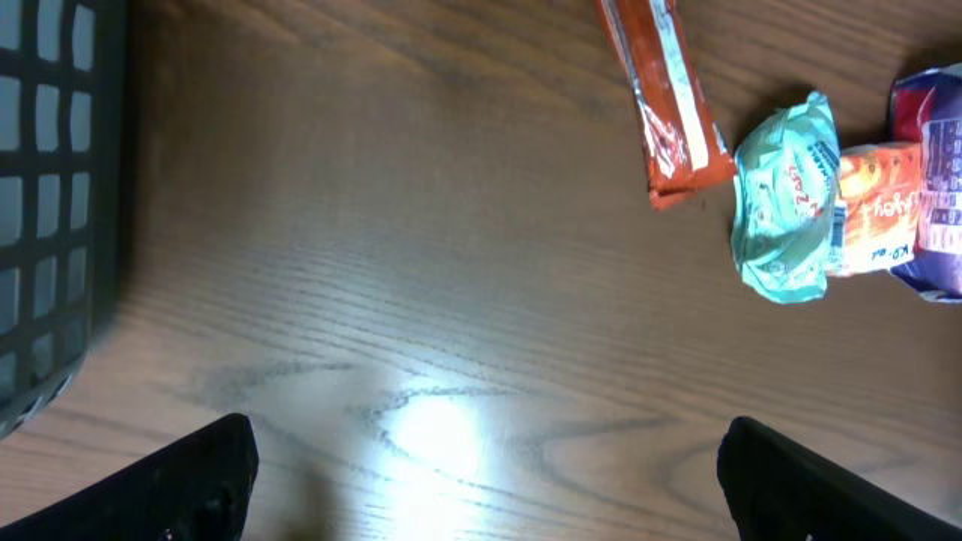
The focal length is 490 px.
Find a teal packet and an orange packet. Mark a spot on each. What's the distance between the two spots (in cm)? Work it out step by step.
Teal packet: at (786, 157), depth ~ 26.2 cm
Orange packet: at (880, 170), depth ~ 27.2 cm
Difference in the image plane ~ 6.0 cm
Depth difference = 27.2 - 26.2 = 1.0 cm
Distance = sqrt(difference in the image plane**2 + depth difference**2) = sqrt(6.0**2 + 1.0**2) = 6.1 cm
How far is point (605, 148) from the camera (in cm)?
29.5
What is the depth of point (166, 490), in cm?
7.2
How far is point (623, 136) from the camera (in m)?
0.294
